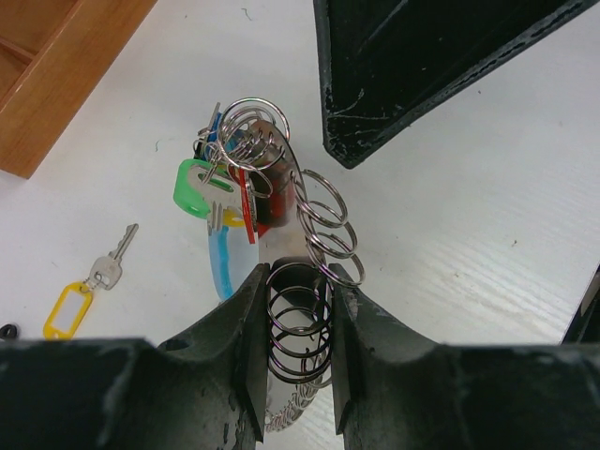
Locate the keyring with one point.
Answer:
[248, 208]

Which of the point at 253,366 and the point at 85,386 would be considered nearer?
the point at 85,386

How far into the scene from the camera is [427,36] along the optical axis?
0.084m

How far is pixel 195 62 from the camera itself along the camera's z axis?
1.008 ft

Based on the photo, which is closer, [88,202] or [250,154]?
[250,154]

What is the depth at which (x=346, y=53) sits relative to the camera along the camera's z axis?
0.095 meters

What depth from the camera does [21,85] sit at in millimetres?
273

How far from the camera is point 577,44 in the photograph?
24.4 cm

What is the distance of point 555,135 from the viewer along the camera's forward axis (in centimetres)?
23.2

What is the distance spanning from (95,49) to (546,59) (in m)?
0.350

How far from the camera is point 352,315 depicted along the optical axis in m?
0.091

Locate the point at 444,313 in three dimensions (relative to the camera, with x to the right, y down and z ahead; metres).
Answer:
(0.083, 0.053, 0.218)

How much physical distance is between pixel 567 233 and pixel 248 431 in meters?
0.220

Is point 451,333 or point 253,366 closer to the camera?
point 253,366

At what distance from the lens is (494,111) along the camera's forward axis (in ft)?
0.801

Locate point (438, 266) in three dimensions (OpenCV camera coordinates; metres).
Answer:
(0.082, 0.026, 0.226)

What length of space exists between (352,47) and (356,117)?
0.020 metres

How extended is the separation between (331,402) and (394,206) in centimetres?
12.8
